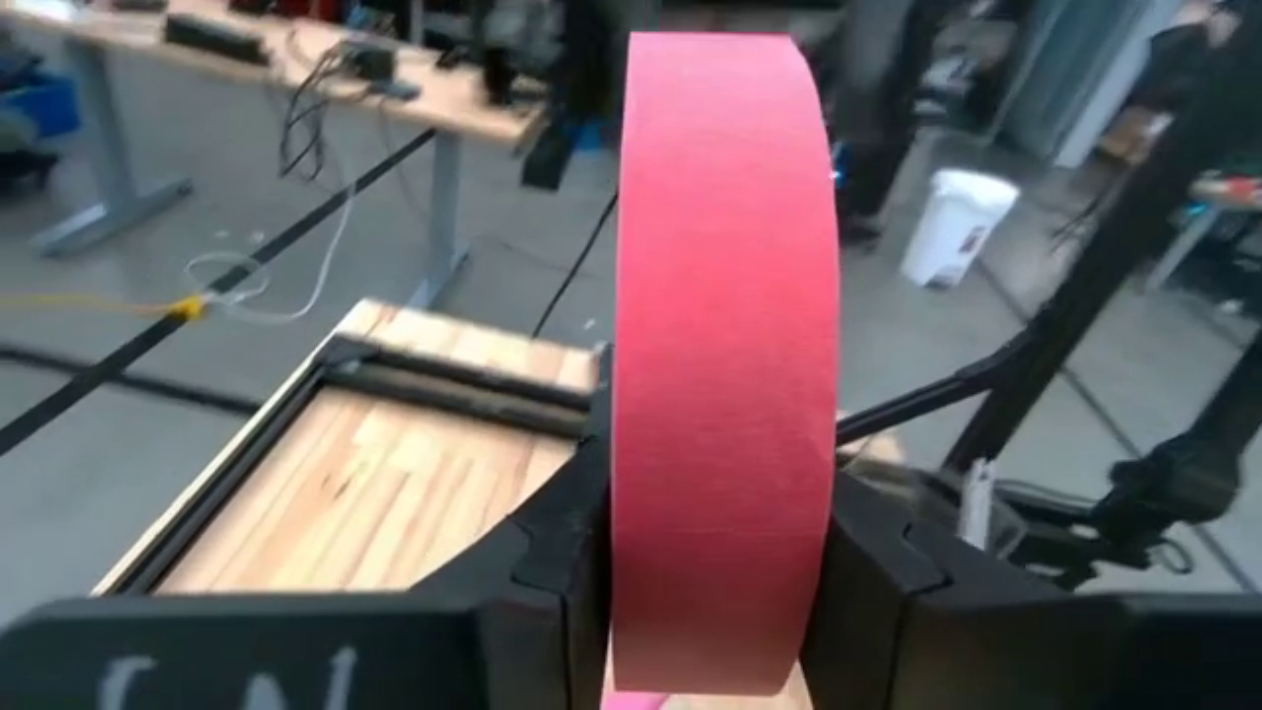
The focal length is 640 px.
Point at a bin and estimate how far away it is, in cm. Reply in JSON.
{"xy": [971, 196], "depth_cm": 342.9}
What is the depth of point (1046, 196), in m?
5.360
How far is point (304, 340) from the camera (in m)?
2.082
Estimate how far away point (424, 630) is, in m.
0.035
